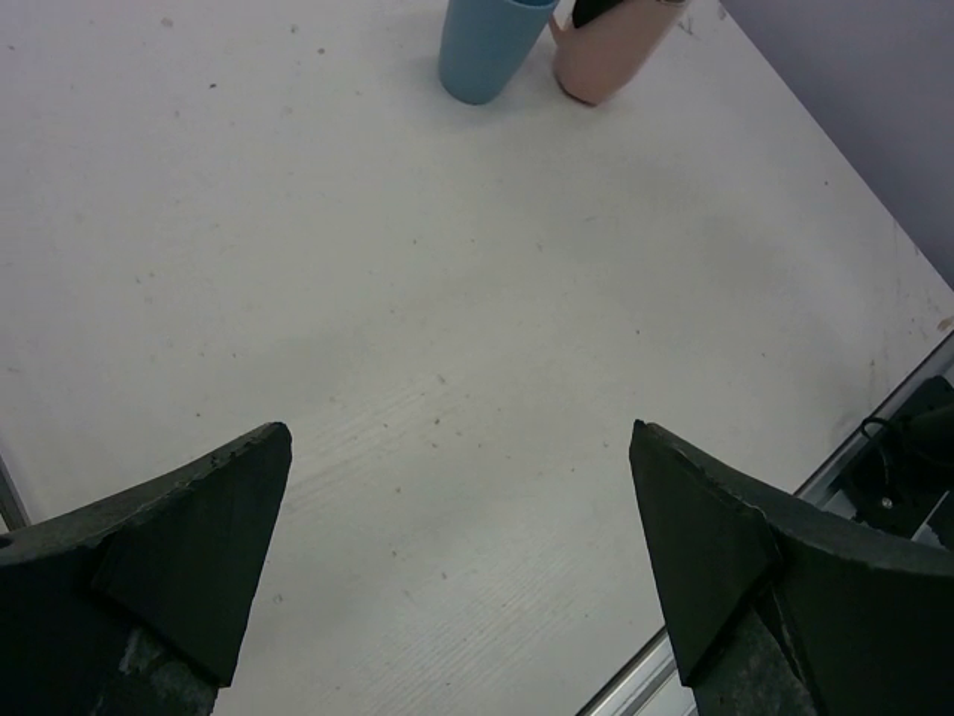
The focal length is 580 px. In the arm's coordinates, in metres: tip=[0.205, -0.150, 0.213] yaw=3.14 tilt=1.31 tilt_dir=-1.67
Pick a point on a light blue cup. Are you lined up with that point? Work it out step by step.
Light blue cup: at (488, 38)
Where the gripper would land if lowered vertically: (344, 559)
Offset right in the picture ≈ 0.056 m
Offset up in the picture ≈ 0.356 m
Picture right, in the arm's axes = (cos(yaw), sin(yaw)) = (cos(3.14), sin(3.14)) = (-1.000, 0.002)
Picture up, in the arm's axes = (-sin(yaw), cos(yaw)) = (-0.002, -1.000)
Move = offset right × picture right + offset up × picture up = 0.056 × (-1.000, 0.002) + 0.356 × (-0.002, -1.000) = (-0.057, -0.356) m
Goal = tip + move = (0.205, -0.150) + (-0.057, -0.356) = (0.148, -0.506) m
Length of the move = √((-0.057)² + (-0.356)²) = 0.361 m
Lined up (within 0.02 m)? 0.361 ≥ 0.02, so no
